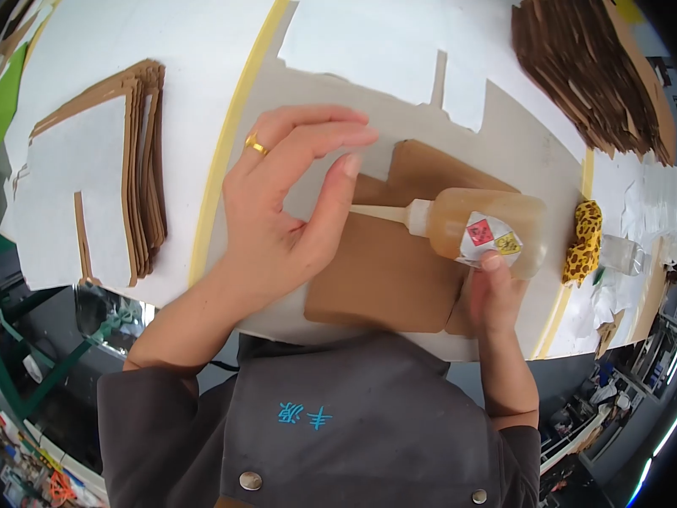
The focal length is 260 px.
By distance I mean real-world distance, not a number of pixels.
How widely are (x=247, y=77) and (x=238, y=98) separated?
0.078 feet

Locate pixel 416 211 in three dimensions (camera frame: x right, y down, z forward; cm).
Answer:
(6.2, -3.3, 19.8)

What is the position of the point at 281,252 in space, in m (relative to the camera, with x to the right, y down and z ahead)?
(-0.030, -0.001, 0.136)

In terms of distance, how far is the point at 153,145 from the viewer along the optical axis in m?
0.188

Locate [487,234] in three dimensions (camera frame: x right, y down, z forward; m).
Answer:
(0.103, -0.013, 0.159)

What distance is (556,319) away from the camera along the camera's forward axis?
1.160 feet

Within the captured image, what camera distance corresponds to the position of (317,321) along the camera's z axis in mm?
255

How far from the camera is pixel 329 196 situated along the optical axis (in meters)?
0.134

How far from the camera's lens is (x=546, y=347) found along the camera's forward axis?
1.195 feet

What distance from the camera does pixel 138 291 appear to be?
0.221 metres

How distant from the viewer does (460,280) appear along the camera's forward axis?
28.2 centimetres

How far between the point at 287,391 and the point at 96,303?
1.958 feet

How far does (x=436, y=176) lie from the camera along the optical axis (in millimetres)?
245

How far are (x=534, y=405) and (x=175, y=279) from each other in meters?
0.483

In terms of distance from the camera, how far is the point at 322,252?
0.458 feet
